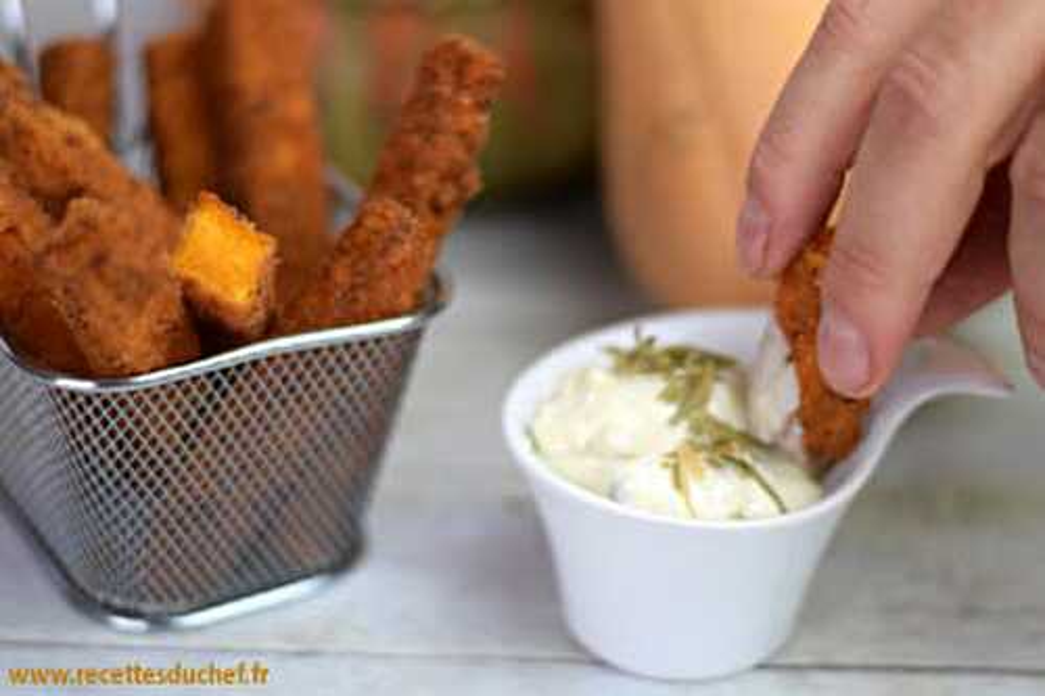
Prompt: Which of the two, the white ceramic dipping bowl or the point at column 519, row 109, is further from the camera? Use a full sentence.
Response: Between the white ceramic dipping bowl and the point at column 519, row 109, the greater distance from the camera belongs to the point at column 519, row 109.

Prompt: Camera-to-breaded butternut fry near column 801, row 335 range? Roughly is fine. Use a full sentence.
Response: From where the picture was taken, the breaded butternut fry near column 801, row 335 is about 45 cm away.

Prompt: how far is it the white ceramic dipping bowl near column 701, row 563 to the breaded butternut fry near column 801, row 335
Roughly is fine. Use a full sentence.
Response: The white ceramic dipping bowl near column 701, row 563 and the breaded butternut fry near column 801, row 335 are 5 cm apart.

Prompt: what depth is the point at column 136, row 387 at
Roughly is fine. Use a full sentence.
Response: The point at column 136, row 387 is at a depth of 44 cm.

